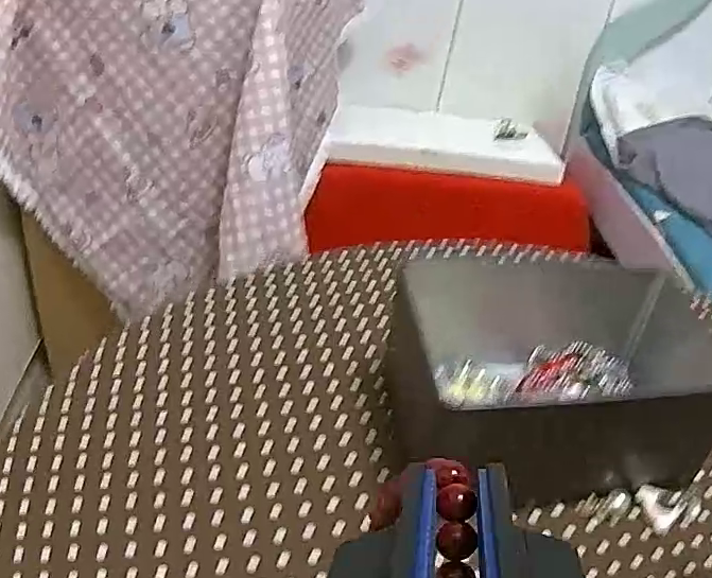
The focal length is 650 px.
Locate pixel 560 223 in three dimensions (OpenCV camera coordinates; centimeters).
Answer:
(47.7, -15.8, 148.4)

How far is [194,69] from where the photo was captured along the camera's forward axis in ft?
2.949

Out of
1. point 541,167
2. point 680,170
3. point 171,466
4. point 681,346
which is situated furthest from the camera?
point 541,167

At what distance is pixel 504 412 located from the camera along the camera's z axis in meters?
0.218

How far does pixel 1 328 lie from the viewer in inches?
41.09

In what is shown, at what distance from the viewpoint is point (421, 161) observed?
1.455m

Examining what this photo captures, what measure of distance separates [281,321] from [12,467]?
0.164 meters

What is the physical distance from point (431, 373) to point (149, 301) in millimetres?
919

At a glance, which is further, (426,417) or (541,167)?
(541,167)

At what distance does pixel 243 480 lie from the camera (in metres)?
0.261

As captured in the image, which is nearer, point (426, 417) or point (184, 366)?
point (426, 417)

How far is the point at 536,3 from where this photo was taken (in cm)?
152.5

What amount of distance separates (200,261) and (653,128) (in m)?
1.063

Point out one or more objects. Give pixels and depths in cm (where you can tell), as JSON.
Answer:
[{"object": "box", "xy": [623, 410], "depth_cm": 22.8}, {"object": "dark red bead bracelet", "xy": [453, 540]}]

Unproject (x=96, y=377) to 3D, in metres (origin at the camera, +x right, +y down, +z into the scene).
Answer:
(-0.129, 0.041, 0.303)

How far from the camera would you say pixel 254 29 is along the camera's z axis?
87.1 cm

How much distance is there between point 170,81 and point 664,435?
2.817 feet

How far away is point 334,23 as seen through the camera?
1316mm
